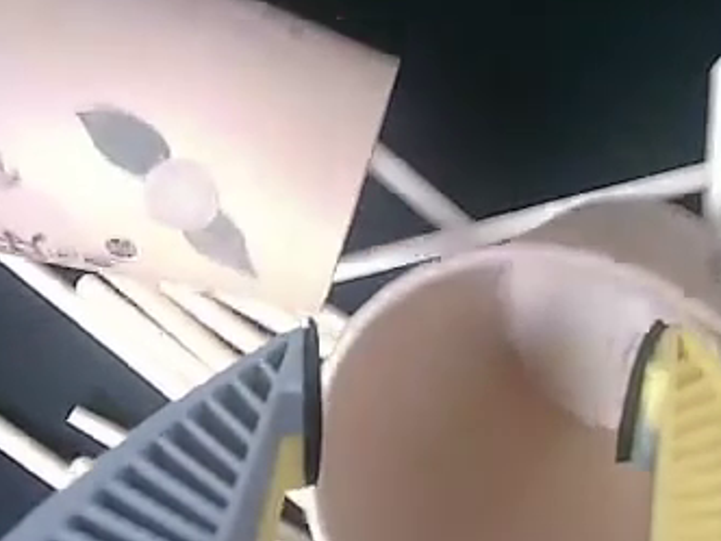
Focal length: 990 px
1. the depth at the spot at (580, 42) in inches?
8.9
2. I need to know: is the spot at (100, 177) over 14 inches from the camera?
no
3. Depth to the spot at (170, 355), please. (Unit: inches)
9.5
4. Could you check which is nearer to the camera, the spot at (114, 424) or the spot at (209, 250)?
spot at (209, 250)
